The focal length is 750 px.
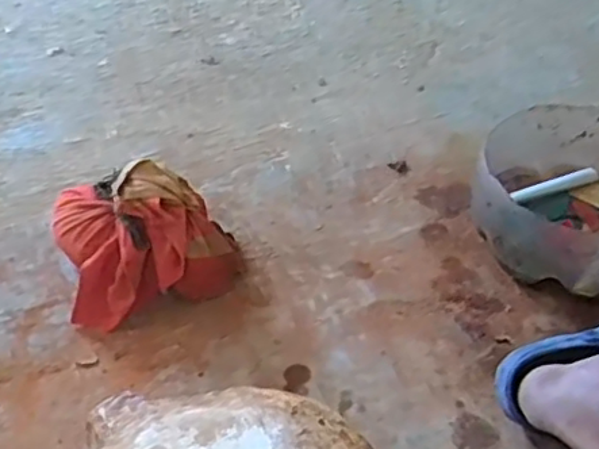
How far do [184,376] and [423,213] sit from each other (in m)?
0.388

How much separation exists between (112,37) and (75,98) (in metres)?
0.184

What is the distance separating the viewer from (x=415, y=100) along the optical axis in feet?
3.835

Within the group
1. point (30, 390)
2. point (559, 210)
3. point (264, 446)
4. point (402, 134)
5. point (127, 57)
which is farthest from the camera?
point (127, 57)

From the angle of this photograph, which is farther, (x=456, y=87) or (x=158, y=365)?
(x=456, y=87)

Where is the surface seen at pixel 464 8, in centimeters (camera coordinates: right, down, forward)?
(30.3, -39.6, 137.4)

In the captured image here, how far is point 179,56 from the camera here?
1.249 meters

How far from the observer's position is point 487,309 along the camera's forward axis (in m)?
0.862

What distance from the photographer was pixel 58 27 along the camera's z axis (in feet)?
4.329

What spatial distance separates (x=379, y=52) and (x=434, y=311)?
56.4 cm

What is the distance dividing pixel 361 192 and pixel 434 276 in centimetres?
16.8

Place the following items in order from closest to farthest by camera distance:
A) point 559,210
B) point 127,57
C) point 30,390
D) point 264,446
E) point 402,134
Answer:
1. point 264,446
2. point 30,390
3. point 559,210
4. point 402,134
5. point 127,57

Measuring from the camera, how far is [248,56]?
49.35 inches

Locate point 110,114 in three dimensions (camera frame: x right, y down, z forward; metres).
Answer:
(-0.285, -0.166, 1.134)

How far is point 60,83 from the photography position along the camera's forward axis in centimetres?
119.5

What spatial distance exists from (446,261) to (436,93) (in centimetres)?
35.1

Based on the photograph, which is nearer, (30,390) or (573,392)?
(573,392)

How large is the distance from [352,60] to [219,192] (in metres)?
0.381

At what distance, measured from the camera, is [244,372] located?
79.9 centimetres

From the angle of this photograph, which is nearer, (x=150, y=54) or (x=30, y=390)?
(x=30, y=390)

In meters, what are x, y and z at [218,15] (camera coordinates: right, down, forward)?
(-0.146, -0.377, 1.357)

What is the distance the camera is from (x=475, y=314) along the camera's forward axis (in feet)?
2.815

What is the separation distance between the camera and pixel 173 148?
1082mm
